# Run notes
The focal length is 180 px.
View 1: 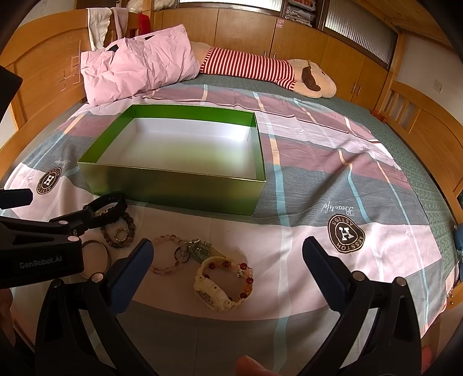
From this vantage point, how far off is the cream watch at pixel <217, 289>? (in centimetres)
15.1 cm

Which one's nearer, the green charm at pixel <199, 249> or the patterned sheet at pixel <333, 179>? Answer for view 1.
the green charm

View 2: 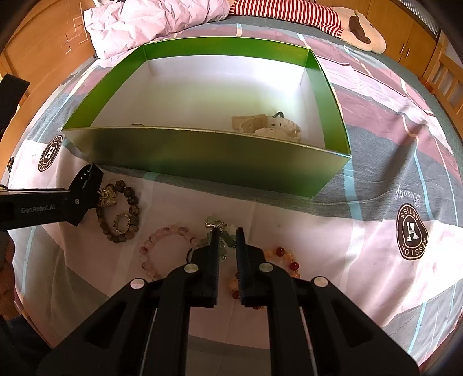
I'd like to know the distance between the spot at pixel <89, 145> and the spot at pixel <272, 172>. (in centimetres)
18.3 cm

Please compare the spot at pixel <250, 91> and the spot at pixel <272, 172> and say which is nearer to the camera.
the spot at pixel <272, 172>

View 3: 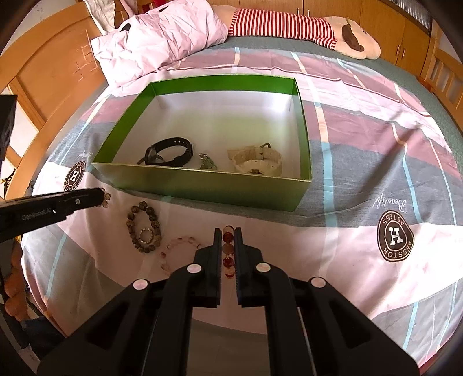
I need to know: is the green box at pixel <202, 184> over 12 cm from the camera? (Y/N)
Y

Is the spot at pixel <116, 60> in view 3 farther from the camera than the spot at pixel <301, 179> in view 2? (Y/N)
Y

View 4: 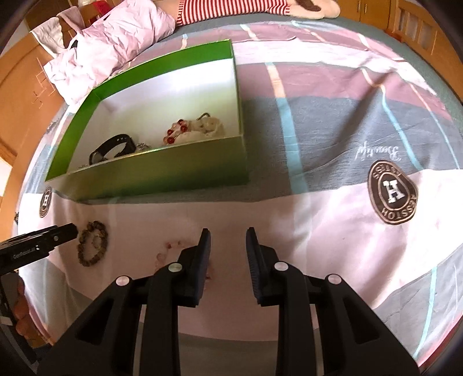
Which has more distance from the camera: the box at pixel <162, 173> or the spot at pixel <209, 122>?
the spot at pixel <209, 122>

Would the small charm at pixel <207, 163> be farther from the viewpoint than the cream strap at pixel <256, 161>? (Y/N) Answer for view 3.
Y

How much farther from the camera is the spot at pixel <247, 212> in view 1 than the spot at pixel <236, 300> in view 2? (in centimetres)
12.7 cm

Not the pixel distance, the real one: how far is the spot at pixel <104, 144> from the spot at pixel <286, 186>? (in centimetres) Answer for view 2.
17.4 cm

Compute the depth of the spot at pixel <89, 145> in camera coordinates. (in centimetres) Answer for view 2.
14.1 cm

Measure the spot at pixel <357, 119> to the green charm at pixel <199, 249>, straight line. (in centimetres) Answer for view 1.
104.3 cm

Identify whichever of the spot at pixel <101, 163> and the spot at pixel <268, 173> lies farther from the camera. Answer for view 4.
the spot at pixel <268, 173>

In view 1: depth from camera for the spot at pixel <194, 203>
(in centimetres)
24.0 cm

